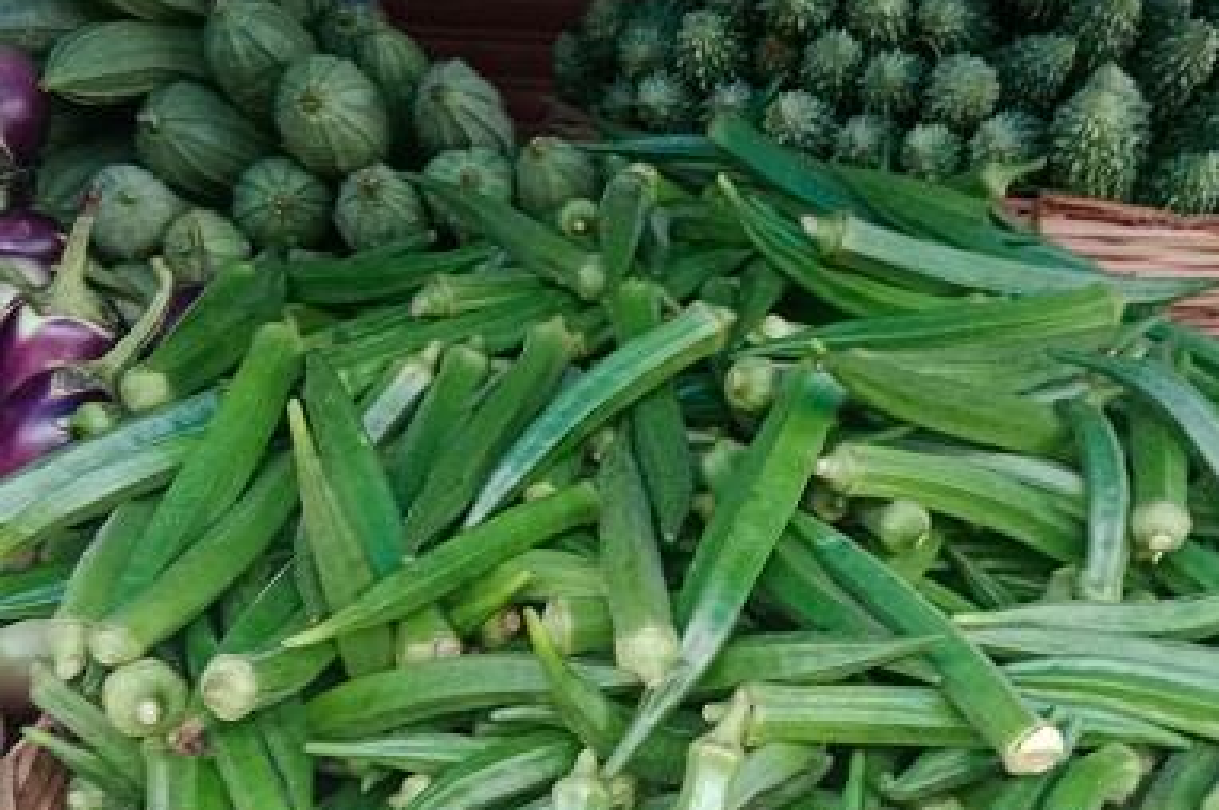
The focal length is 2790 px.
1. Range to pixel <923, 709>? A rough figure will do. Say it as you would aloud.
Ninety-six centimetres
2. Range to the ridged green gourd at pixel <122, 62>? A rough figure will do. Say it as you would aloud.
One hundred twenty-nine centimetres
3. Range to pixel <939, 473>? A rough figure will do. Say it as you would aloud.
One hundred one centimetres
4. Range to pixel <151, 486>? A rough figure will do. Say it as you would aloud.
One hundred six centimetres
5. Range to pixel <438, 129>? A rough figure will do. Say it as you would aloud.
One hundred twenty-eight centimetres
